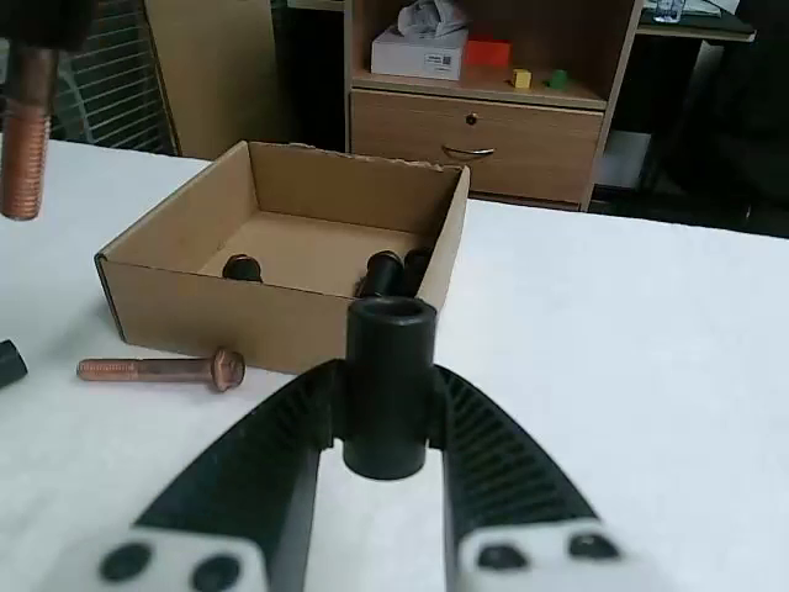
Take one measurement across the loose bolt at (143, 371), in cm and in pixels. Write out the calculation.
Real span ~ 7.4 cm
Endpoints: (77, 371), (244, 371)
Span in the image = 244 - 77 = 167 px
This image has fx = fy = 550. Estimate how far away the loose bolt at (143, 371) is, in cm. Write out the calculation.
Depth = focal length * real span / span in the image = 550 * 7.4 / 167 = 24.4 cm
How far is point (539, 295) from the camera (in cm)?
33.3
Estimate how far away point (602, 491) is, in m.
0.220
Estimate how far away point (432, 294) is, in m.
0.253
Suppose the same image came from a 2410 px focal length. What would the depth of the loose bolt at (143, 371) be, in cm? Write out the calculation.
Depth = focal length * real span / span in the image = 2410 * 7.4 / 167 = 106.8 cm
